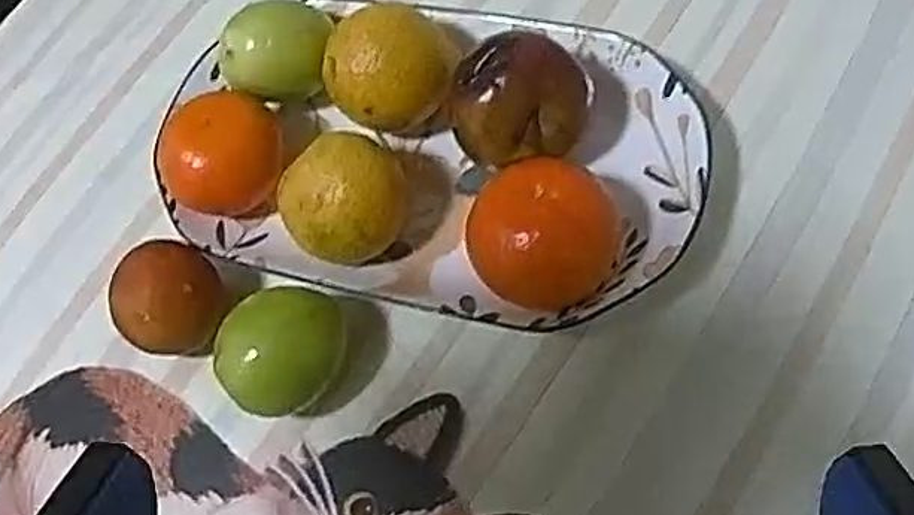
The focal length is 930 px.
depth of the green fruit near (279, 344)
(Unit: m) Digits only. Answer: 0.379
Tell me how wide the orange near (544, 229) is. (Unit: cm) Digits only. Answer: 6.2
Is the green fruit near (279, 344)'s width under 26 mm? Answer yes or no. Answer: No.
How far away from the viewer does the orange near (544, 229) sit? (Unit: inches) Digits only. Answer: 14.5
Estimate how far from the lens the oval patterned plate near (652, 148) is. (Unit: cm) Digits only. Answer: 43.0
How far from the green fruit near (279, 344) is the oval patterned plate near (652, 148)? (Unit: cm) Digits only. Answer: 19.2
